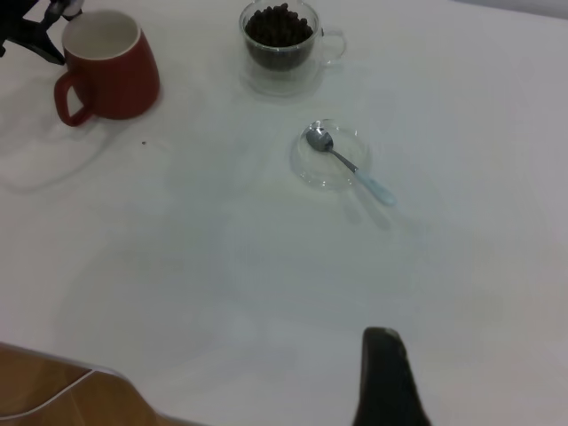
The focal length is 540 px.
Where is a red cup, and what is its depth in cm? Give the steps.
Pixel: (106, 67)
Edge pixels: (67, 70), (154, 59)
Span in pixels = sqrt((154 - 67)^2 + (70 - 59)^2) = 88 px
Physical span ≈ 8.7 cm
Depth = focal length * physical span / span in pixels = 540 * 8.7 / 88 = 53.4 cm
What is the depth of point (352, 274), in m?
0.507
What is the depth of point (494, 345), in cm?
47.3
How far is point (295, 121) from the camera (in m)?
0.606
